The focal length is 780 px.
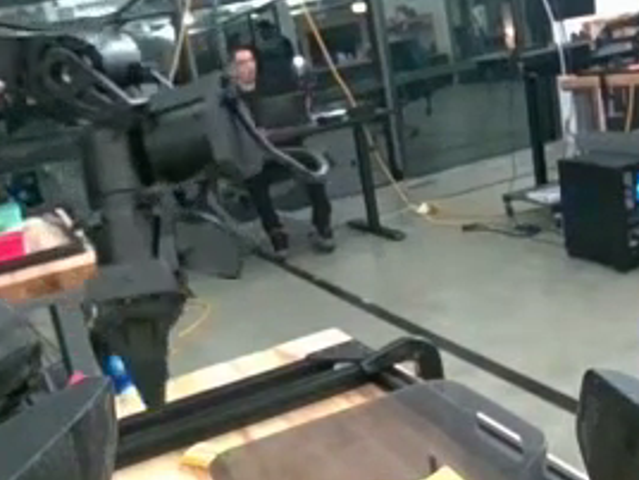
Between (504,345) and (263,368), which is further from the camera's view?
(504,345)

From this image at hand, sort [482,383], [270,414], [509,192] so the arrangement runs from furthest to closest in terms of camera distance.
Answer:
[509,192]
[482,383]
[270,414]

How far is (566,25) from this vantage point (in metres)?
3.788

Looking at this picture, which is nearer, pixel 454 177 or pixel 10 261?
pixel 10 261

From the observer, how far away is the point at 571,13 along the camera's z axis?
366.9 centimetres

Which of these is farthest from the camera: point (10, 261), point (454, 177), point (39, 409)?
point (454, 177)

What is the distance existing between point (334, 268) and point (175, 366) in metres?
1.259

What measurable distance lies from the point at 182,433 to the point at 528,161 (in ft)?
15.829

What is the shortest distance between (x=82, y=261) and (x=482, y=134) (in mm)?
3997

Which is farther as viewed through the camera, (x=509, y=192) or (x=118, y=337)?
(x=509, y=192)

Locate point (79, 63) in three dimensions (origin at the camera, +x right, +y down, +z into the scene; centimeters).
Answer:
(-16.6, -12.1, 53.4)

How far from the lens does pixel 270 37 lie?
15.228ft

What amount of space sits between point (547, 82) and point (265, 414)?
141.10 inches

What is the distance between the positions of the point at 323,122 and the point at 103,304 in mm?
3841

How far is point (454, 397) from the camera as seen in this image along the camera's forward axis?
559 millimetres

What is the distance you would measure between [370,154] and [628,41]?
174.5 centimetres

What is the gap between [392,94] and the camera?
16.305 ft

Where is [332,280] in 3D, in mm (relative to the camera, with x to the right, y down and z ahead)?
(62, 207, 3907)

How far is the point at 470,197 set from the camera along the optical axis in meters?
4.905

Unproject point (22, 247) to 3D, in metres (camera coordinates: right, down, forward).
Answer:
(-0.715, 0.018, 1.833)

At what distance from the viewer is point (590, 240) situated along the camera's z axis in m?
3.437

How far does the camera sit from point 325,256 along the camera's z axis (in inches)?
172.86

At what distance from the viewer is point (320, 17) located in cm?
480.5
